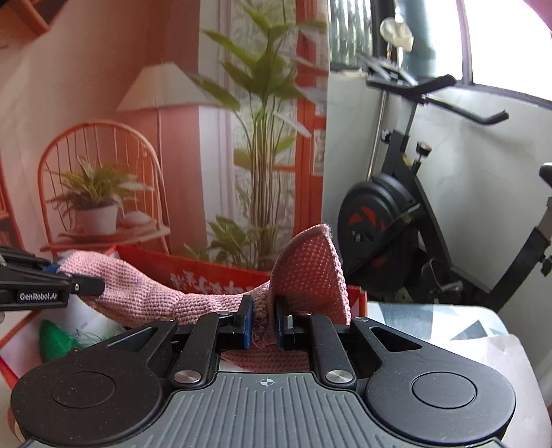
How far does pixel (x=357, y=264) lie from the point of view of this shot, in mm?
1056 mm
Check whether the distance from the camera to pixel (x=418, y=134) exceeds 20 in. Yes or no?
yes
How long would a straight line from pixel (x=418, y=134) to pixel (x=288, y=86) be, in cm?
67.9 cm
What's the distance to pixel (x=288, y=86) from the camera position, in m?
0.646 m
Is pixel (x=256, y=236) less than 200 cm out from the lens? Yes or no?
yes
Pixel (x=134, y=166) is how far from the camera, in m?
0.630 m
